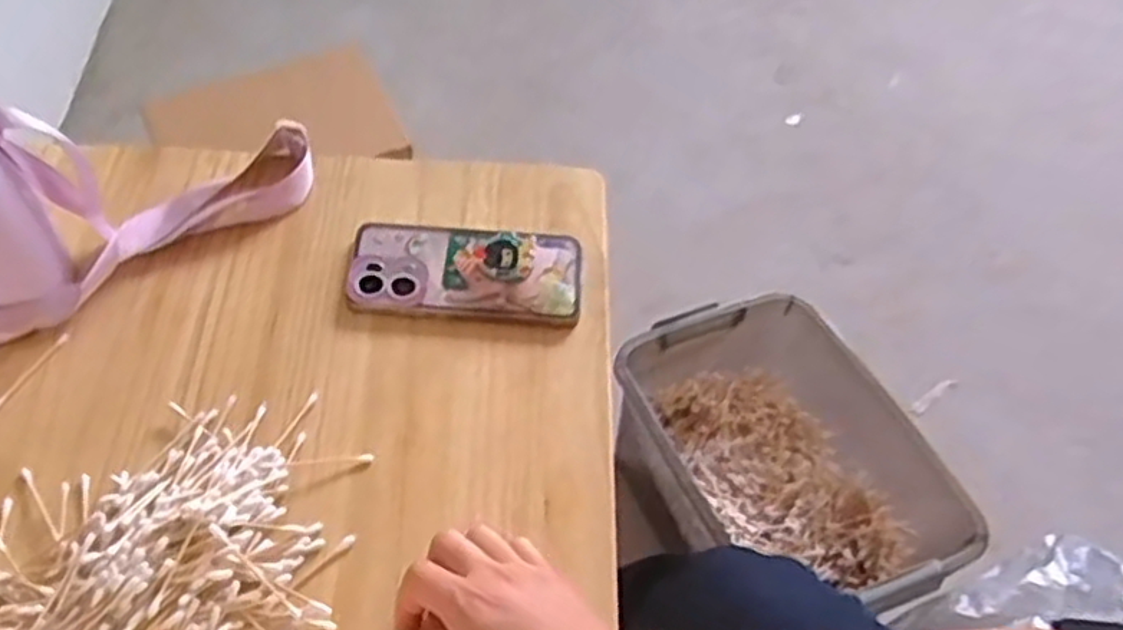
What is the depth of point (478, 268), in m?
0.627
